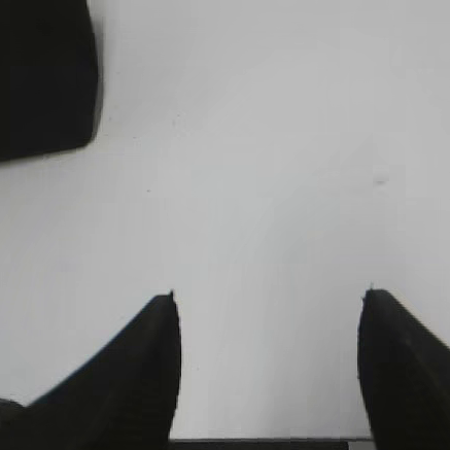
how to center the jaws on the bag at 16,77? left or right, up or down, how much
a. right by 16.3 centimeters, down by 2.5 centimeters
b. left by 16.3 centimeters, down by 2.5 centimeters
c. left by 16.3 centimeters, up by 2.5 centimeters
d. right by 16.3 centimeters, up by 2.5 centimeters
c
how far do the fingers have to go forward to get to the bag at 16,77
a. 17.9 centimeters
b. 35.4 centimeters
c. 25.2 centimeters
c
